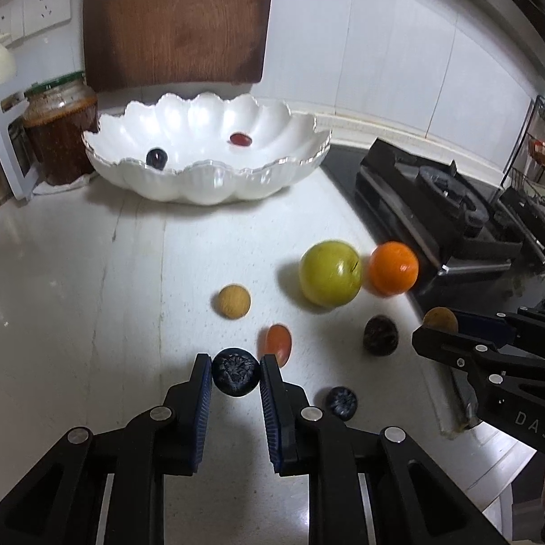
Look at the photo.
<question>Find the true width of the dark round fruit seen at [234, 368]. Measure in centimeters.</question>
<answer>approx. 2.0cm</answer>
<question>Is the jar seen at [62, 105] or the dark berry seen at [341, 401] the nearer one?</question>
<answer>the dark berry</answer>
